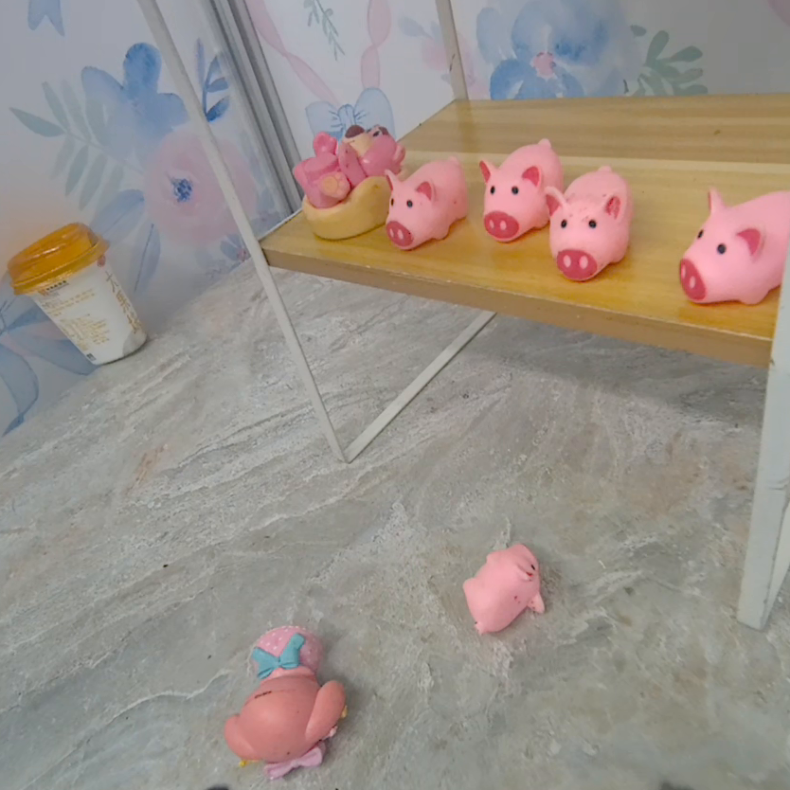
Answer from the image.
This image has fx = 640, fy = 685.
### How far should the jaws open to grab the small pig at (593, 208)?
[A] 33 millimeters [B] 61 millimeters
A

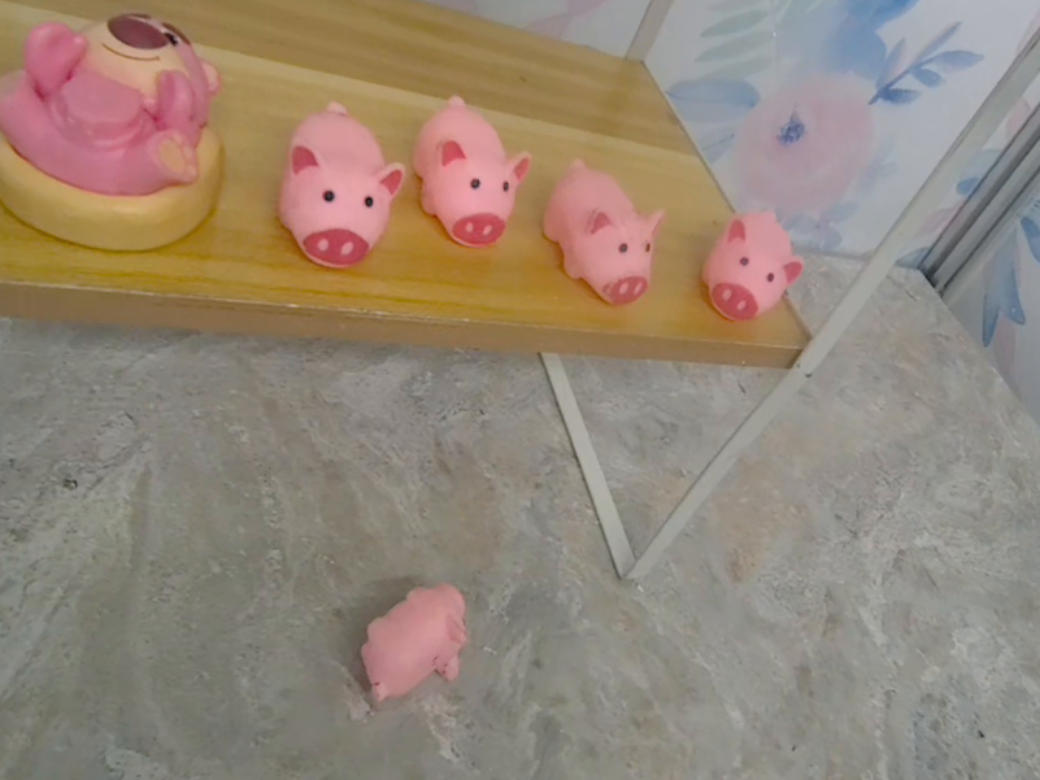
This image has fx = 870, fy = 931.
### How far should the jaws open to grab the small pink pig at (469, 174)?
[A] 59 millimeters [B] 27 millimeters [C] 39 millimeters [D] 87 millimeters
C

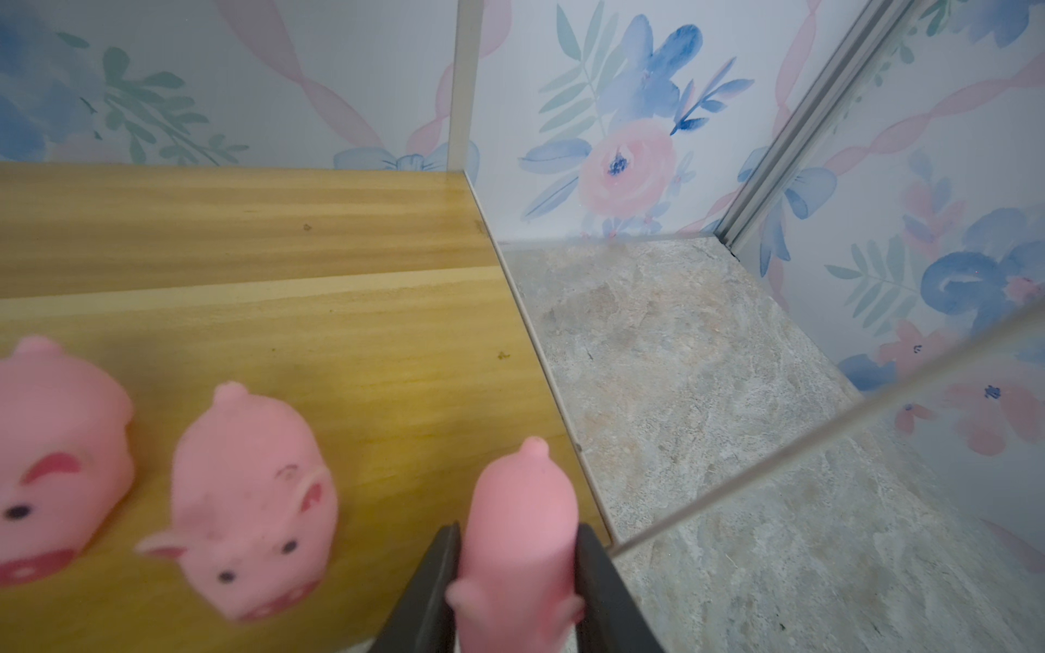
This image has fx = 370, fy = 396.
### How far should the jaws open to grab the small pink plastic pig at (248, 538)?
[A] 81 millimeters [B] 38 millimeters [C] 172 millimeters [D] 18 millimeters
B

